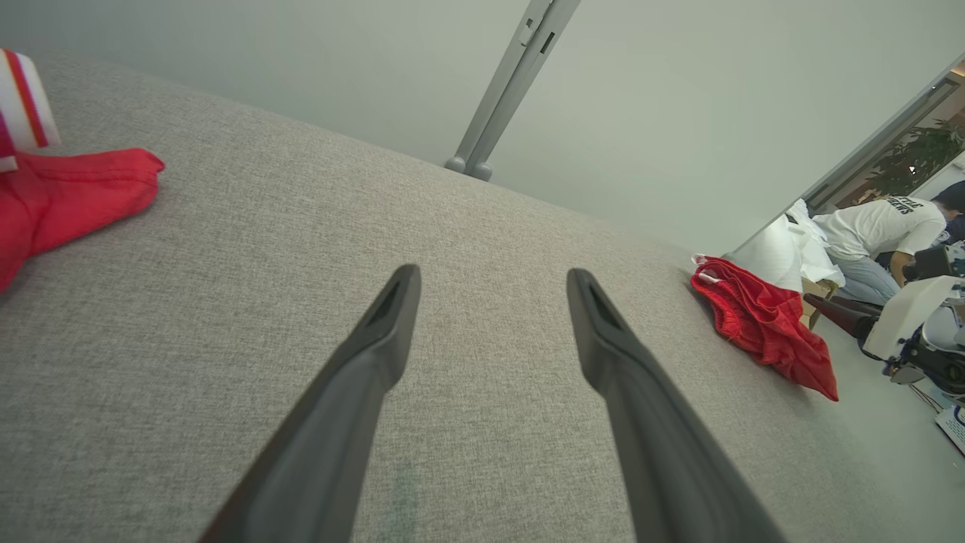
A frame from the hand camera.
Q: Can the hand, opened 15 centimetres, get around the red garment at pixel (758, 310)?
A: yep
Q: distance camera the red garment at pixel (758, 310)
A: 37.0 centimetres
